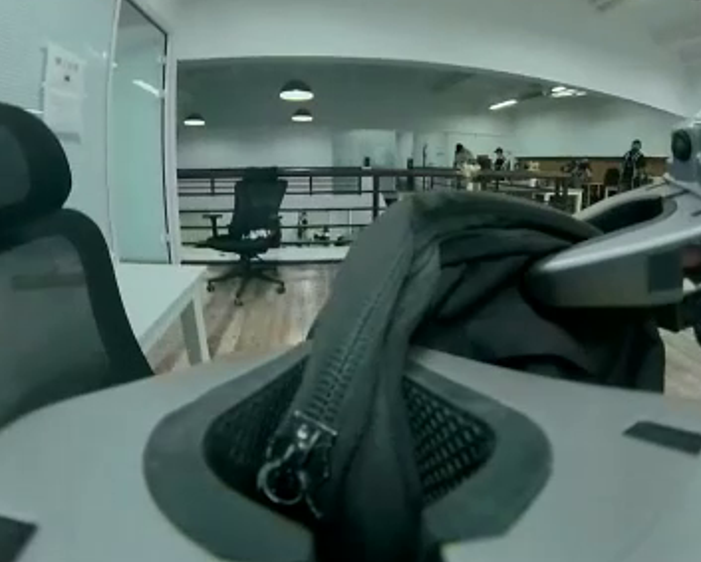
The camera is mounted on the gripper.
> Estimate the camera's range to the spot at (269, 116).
3.65 m.
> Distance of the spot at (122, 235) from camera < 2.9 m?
Yes.
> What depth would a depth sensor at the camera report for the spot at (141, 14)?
1.40 m.
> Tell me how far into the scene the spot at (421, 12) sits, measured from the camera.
2.10 m.
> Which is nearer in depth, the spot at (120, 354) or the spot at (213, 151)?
The spot at (120, 354).
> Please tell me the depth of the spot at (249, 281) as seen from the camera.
2.60 m.
